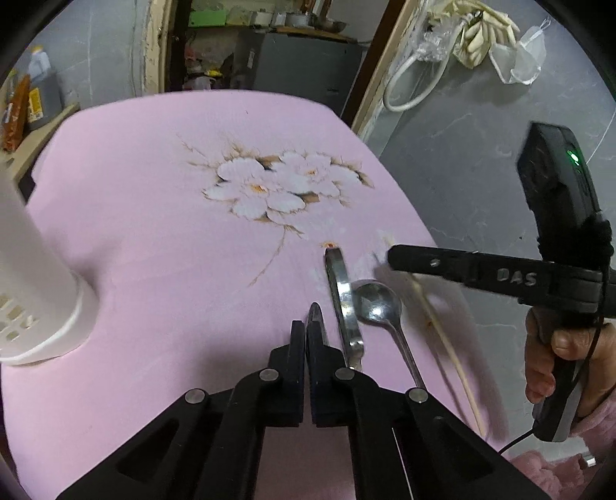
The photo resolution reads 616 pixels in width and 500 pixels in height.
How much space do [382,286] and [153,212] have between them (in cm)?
20.3

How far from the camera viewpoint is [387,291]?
17.3 centimetres

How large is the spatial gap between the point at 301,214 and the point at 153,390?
0.183 meters

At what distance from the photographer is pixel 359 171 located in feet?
0.907

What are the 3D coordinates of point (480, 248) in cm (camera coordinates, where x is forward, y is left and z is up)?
(55.2, -51.5, 5.7)

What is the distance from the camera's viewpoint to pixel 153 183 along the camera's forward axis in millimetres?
191

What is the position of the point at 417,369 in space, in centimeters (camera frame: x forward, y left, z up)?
(15.1, -8.4, -7.5)

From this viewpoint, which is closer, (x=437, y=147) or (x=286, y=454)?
(x=286, y=454)

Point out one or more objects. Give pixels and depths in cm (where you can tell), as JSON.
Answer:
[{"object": "pink flowered cloth", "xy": [173, 239], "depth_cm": 16.6}, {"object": "dark-tipped utensil", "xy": [316, 314], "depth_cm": 14.4}, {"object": "flat metal utensil handle", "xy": [341, 292], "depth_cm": 16.7}, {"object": "white perforated utensil holder", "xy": [34, 284]}, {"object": "metal spoon", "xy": [379, 303], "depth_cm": 16.8}, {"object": "grey marble floor", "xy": [481, 162], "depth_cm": 48.1}]

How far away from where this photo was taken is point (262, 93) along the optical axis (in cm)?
32.2

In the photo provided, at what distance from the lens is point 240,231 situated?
185mm

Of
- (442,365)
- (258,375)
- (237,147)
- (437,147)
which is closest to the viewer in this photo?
(258,375)

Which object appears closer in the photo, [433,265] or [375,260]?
[433,265]

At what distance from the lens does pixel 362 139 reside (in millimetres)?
793

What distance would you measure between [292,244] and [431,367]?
0.491 ft

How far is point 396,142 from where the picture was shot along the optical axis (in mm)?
766

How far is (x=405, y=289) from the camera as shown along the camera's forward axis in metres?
0.189

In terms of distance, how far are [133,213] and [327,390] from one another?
20.8cm
